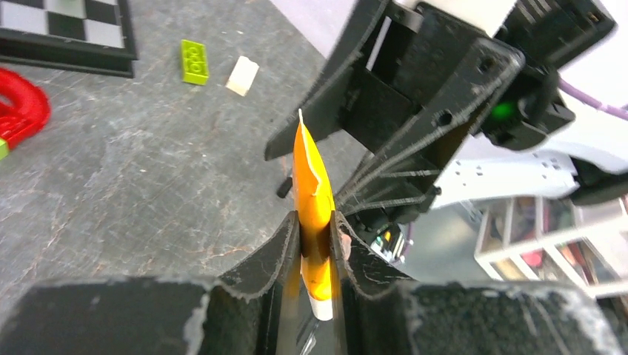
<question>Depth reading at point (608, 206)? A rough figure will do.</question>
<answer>54 centimeters</answer>
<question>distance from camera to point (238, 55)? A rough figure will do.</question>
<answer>55 centimeters</answer>
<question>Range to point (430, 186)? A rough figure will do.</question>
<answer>21 centimeters</answer>
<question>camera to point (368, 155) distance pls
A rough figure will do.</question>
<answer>63 centimeters</answer>
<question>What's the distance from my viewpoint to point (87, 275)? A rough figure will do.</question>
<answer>31 centimeters</answer>
